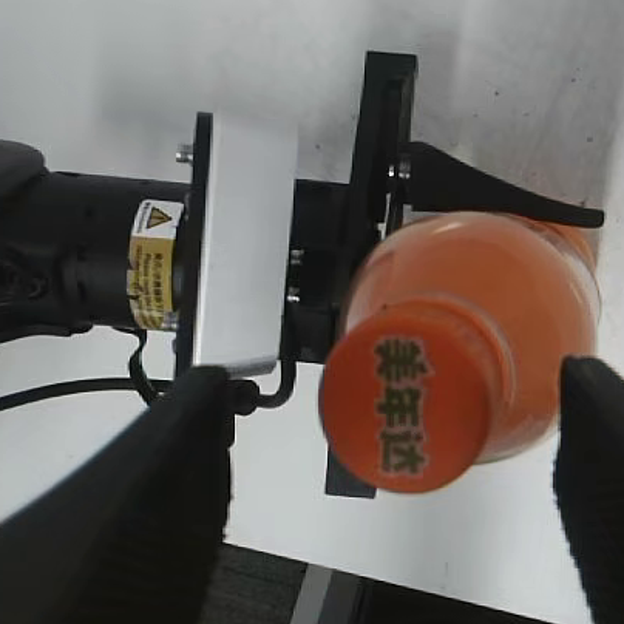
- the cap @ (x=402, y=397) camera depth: 5 inches
